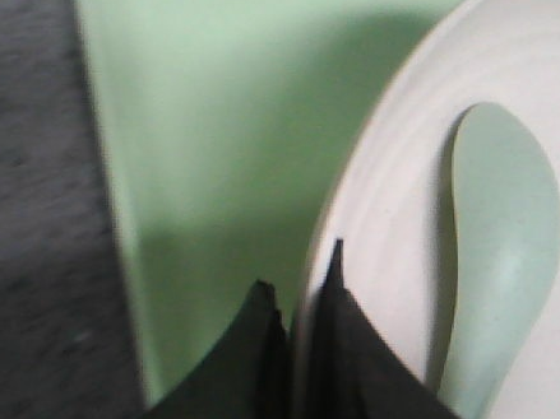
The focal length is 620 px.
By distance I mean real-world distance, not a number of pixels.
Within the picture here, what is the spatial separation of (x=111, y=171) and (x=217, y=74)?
5.0cm

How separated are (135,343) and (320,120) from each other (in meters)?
0.10

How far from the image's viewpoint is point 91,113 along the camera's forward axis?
18.7 cm

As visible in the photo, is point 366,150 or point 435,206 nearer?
point 366,150

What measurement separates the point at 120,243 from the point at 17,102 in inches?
1.94

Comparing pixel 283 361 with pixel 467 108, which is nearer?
pixel 283 361

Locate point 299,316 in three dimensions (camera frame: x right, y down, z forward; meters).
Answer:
(0.004, 0.020, 0.116)

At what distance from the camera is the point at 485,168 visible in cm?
16.8

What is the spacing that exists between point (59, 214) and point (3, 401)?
0.05m

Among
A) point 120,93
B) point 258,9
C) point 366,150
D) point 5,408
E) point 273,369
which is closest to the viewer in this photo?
point 273,369

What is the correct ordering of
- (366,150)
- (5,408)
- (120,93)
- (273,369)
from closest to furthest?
1. (273,369)
2. (366,150)
3. (5,408)
4. (120,93)

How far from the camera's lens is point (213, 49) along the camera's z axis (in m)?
0.21

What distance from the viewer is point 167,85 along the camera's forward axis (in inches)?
7.74

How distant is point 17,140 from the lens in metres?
0.18

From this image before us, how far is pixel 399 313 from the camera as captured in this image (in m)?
0.16

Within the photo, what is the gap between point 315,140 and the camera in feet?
0.72

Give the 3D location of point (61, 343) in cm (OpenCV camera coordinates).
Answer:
(-5.8, 3.5, 17.1)

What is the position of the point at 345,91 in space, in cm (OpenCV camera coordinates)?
(2.4, -4.4, 22.8)

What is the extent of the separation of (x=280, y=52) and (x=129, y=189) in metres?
0.07

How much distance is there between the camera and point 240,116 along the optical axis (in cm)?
20.7

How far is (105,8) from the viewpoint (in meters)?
0.19

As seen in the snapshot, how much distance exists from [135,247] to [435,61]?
0.10 metres

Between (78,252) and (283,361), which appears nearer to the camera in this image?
(283,361)
